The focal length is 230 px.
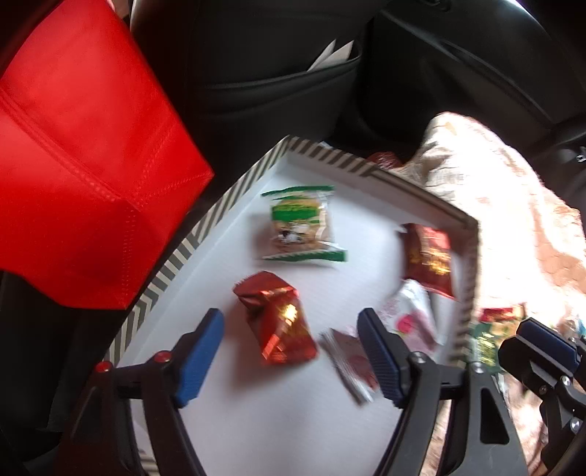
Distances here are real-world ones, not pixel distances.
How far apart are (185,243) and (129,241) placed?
5.0 cm

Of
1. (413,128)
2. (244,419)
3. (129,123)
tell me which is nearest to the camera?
(129,123)

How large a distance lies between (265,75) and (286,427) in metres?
0.295

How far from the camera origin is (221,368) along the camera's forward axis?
0.146 meters

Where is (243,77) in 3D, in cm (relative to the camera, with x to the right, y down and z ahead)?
(-4.0, -15.2, 15.0)

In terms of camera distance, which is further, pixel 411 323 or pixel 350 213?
pixel 350 213

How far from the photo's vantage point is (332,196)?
21.8cm

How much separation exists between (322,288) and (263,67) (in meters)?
0.206

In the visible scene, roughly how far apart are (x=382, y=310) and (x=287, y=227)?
94 millimetres

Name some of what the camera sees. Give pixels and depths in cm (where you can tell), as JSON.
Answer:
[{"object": "crumpled red foil packet", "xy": [278, 322], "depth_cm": 13.4}, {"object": "green biscuit packet", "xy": [300, 226], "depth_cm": 17.5}, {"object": "flat red packet", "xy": [428, 259], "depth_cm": 15.5}, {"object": "red fabric bag", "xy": [80, 147]}]

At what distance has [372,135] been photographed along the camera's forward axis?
0.618 metres

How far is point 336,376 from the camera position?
0.464 feet

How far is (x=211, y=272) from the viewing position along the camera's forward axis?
18.4 cm

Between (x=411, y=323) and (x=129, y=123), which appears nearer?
(x=129, y=123)

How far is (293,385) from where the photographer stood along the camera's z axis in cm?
14.0

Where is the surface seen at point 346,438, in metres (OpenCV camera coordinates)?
(0.041, 0.135, 0.117)

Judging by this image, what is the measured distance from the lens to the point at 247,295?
0.141 m

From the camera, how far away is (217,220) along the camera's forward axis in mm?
186
